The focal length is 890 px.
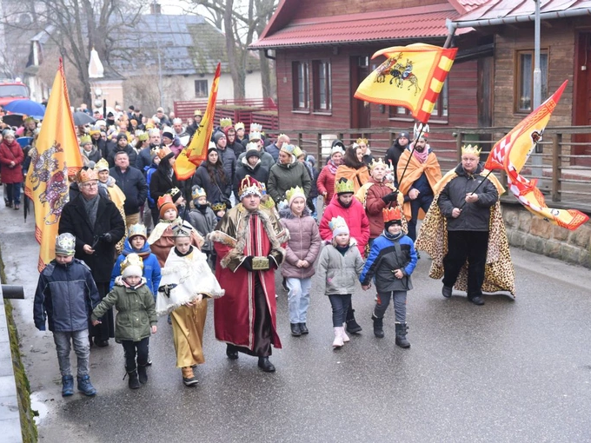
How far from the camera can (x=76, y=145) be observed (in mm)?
9183

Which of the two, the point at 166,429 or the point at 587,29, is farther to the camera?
the point at 587,29

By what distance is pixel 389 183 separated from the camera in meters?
10.6

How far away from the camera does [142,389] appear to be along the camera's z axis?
7734mm

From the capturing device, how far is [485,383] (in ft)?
24.7

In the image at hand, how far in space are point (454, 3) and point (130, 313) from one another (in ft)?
46.2

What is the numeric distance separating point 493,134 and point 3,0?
44730 mm

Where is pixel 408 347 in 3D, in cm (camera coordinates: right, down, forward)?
(109, 122, 857)

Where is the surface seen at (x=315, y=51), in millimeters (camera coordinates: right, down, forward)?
(617, -5129, 26918)

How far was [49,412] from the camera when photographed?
7290mm

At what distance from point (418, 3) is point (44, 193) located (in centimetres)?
1530

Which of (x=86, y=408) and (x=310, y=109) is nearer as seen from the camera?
(x=86, y=408)

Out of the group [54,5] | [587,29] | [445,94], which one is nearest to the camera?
[587,29]

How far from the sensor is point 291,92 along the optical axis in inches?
1131

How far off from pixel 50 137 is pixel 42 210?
76 centimetres

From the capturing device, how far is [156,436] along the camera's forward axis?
6732 mm

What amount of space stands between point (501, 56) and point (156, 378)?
12.3 m

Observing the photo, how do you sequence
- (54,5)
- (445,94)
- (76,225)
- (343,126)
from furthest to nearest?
(54,5) → (343,126) → (445,94) → (76,225)

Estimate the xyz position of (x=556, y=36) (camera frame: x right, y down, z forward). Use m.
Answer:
(4.85, -3.45, 16.52)

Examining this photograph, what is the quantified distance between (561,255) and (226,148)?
210 inches

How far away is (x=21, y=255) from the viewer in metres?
13.9

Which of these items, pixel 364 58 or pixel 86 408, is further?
pixel 364 58

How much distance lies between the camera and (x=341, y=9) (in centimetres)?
2571
